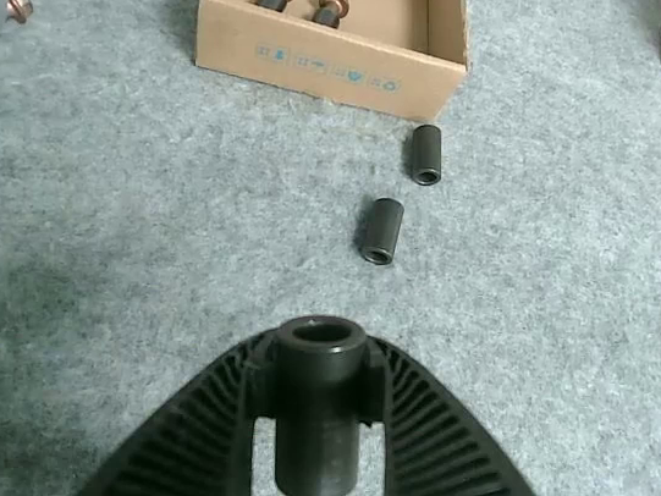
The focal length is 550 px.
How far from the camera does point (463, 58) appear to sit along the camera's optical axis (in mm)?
320

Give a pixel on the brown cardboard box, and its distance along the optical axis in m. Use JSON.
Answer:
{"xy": [325, 62], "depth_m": 0.312}

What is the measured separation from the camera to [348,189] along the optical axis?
0.32 m

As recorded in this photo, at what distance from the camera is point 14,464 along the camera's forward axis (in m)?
0.22

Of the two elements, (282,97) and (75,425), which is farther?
(282,97)

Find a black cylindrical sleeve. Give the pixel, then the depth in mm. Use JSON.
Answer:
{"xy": [318, 440], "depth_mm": 108}

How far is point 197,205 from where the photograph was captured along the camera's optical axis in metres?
0.29

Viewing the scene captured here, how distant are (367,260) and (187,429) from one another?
0.21m

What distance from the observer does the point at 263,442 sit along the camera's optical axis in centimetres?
24.3

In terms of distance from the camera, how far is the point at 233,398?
4.01 inches

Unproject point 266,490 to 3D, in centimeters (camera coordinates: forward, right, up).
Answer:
(24.2, -2.7, -10.5)

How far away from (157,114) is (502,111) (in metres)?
0.23

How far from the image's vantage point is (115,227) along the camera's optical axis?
0.27 metres

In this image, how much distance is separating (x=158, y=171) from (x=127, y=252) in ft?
0.16

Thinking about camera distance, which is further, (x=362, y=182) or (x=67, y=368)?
(x=362, y=182)

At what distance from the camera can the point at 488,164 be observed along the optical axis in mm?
354

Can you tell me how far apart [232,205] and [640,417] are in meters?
0.26

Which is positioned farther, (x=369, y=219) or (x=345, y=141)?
(x=345, y=141)

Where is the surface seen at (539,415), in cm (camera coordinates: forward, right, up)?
(29.1, 11.1, -8.9)
